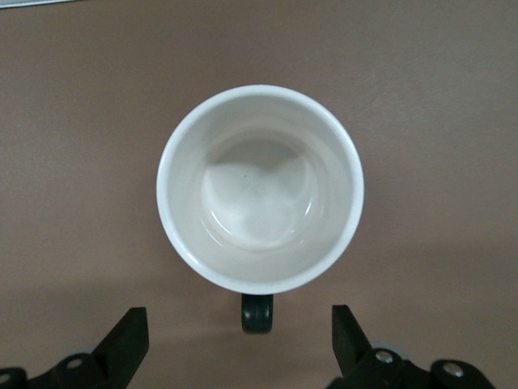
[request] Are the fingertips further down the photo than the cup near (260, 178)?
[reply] Yes
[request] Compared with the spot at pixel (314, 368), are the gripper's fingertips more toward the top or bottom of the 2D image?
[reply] Top
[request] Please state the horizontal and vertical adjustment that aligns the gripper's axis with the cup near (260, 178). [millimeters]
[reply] Right by 11 mm; up by 64 mm
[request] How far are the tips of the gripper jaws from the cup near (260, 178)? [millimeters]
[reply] Approx. 95 mm
